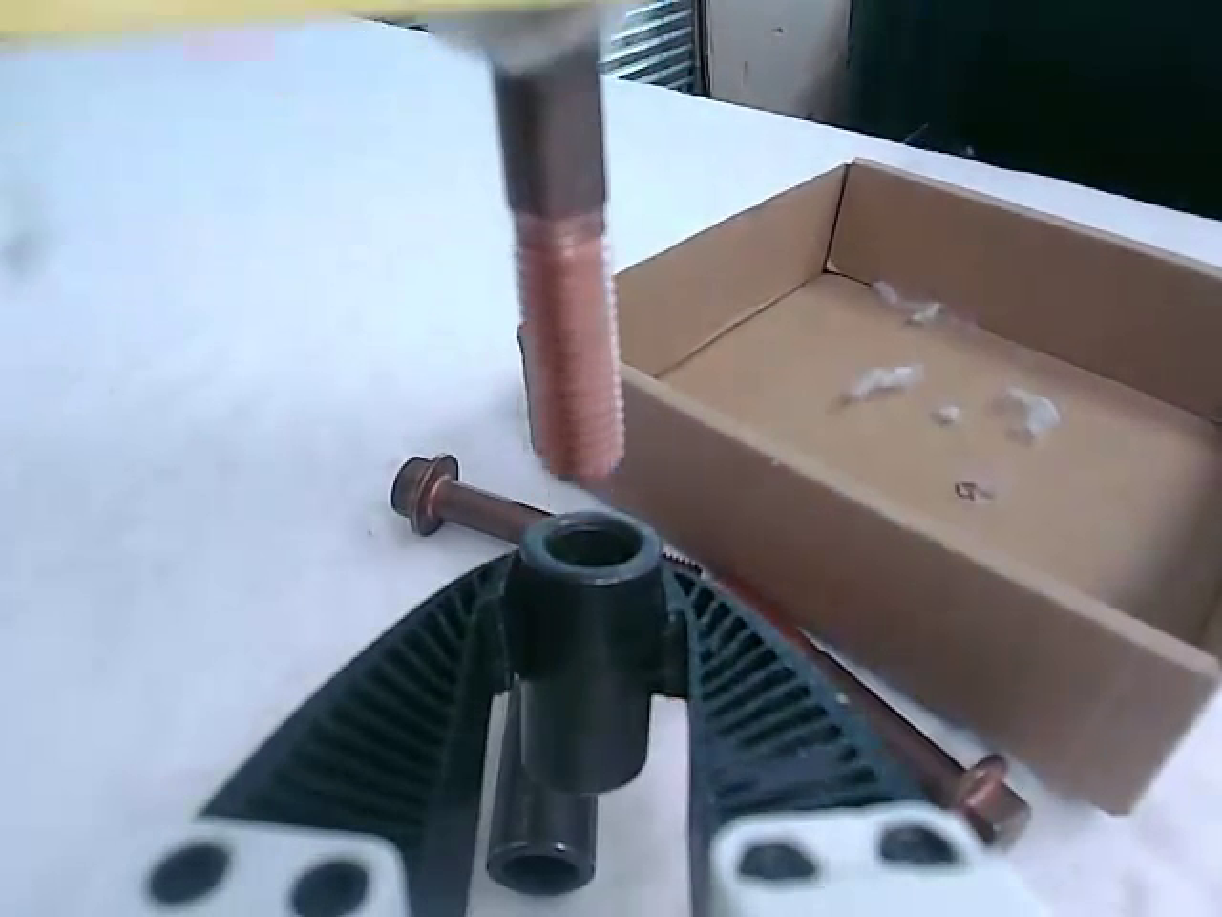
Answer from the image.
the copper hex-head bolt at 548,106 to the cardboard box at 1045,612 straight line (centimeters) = 11.9
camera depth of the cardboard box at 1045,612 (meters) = 0.148
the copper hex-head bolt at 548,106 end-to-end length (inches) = 1.8
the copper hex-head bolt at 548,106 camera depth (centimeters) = 8.1
